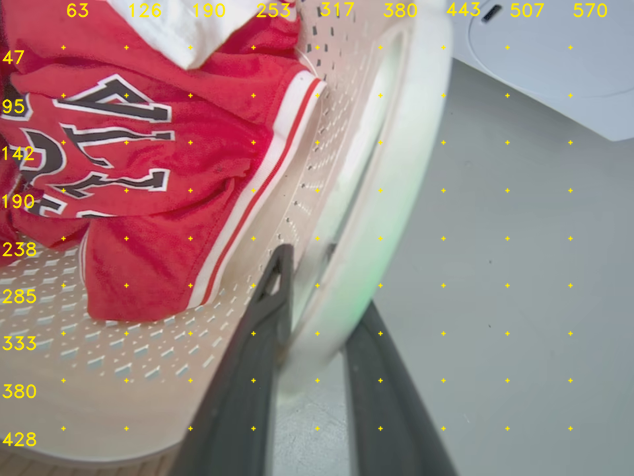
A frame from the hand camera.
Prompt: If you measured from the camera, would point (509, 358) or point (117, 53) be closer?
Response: point (117, 53)

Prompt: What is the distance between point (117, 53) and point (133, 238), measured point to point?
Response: 0.102 metres

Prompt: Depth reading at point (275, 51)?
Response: 0.209 metres

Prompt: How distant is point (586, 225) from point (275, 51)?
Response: 0.264 metres

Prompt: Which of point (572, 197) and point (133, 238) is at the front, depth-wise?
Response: point (133, 238)

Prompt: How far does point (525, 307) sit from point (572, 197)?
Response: 0.092 metres

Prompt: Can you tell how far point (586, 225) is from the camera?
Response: 0.254 metres

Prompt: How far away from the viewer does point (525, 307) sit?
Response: 0.258 metres

